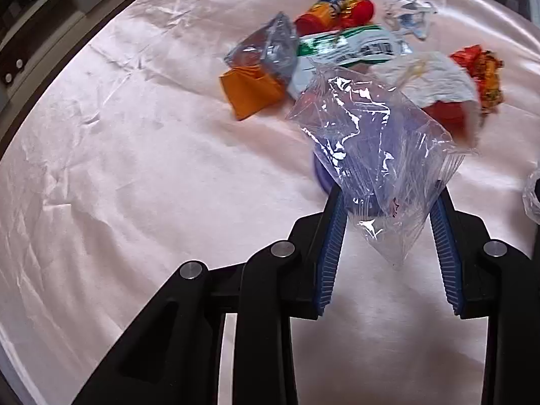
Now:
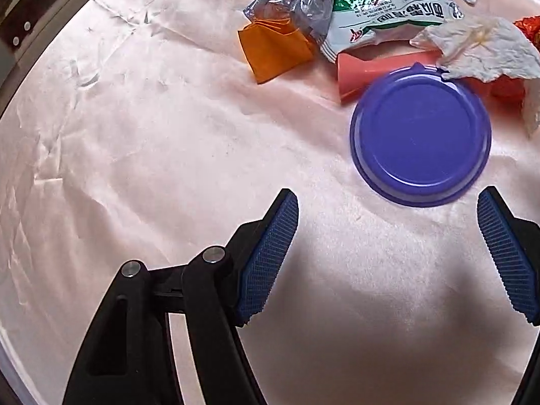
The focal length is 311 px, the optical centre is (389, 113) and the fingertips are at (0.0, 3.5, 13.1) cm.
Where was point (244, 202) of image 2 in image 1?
[230, 219]
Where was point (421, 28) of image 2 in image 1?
[369, 66]
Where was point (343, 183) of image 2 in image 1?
[311, 200]
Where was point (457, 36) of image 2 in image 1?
[396, 71]
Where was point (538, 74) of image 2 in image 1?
[468, 97]
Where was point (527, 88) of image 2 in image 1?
[464, 110]
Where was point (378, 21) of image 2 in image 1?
[335, 62]
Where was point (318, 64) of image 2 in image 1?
[286, 102]
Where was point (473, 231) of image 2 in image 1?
[425, 235]
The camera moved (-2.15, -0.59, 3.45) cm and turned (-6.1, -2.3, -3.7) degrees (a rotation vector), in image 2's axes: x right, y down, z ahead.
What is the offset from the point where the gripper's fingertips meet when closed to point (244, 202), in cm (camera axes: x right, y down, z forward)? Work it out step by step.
Match in image 1: (230, 219)
Lens distortion: too large to triangulate
Estimated depth ≈ 15.1 cm
Right of the camera ≈ -8.0 cm
Down from the camera ≈ 4.9 cm
From the fingertips = (right, down, depth) − fingertips = (-8.0, 4.9, 15.1) − (0.0, 3.5, 13.1) = (-8.0, 1.4, 2.0) cm
Between the fingers? no
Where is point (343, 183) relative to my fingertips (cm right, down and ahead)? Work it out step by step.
Match in image 1: (311, 200)
Lens distortion: too large to triangulate
Estimated depth ≈ 16.4 cm
Right of the camera = (x − centre x) × depth / focal length = (343 − 389) × 16.4 / 311 = -2.4 cm
Down from the camera = (y − centre y) × depth / focal length = (183 − 113) × 16.4 / 311 = 3.7 cm
From the fingertips = (right, down, depth) − fingertips = (-2.4, 3.7, 16.4) − (0.0, 3.5, 13.1) = (-2.4, 0.2, 3.3) cm
Between the fingers? no
